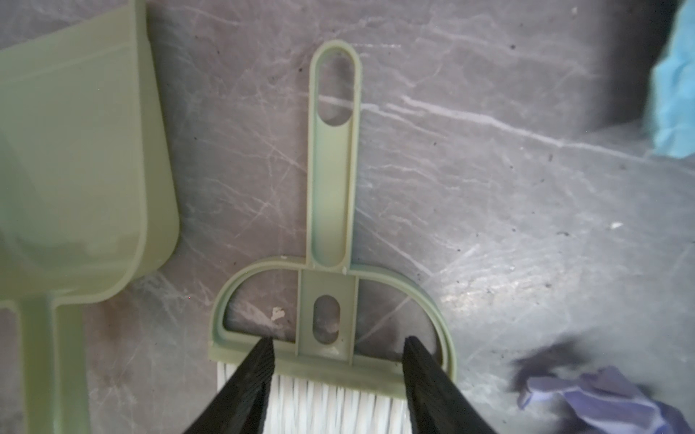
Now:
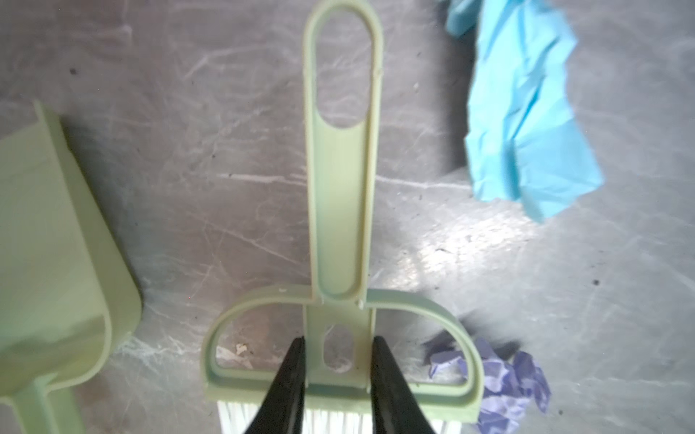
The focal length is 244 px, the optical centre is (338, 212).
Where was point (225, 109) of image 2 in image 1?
[327, 15]
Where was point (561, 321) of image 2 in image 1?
out of view
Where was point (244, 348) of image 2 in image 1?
[282, 314]
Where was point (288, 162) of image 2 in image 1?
[387, 88]
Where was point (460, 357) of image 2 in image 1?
[572, 389]
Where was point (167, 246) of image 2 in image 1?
[222, 170]
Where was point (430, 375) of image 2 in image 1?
[520, 406]
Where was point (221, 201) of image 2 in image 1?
[297, 125]
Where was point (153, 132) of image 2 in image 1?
[239, 33]
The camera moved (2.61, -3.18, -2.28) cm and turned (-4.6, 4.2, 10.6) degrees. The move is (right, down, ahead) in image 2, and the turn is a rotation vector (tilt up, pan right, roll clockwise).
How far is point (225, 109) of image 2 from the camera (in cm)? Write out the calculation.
Match in image 1: (327, 15)
Lens distortion: small, but non-square pixels can throw off triangulation
Depth by eye ~ 10.9 cm
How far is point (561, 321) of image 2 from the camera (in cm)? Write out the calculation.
Match in image 1: out of view, so can't triangulate
Depth by eye ~ 12.4 cm
